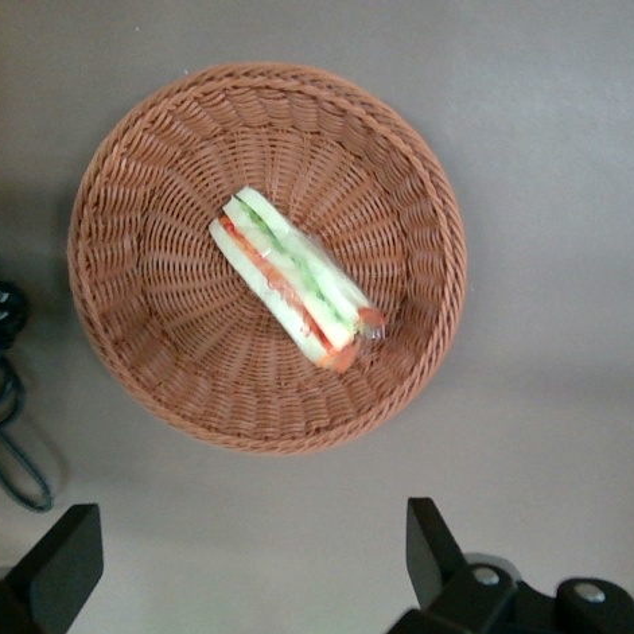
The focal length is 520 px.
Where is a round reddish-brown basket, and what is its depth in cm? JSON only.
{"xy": [174, 323], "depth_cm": 43.9}
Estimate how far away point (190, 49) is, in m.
0.384
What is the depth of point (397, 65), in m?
0.387
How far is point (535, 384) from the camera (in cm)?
47.2
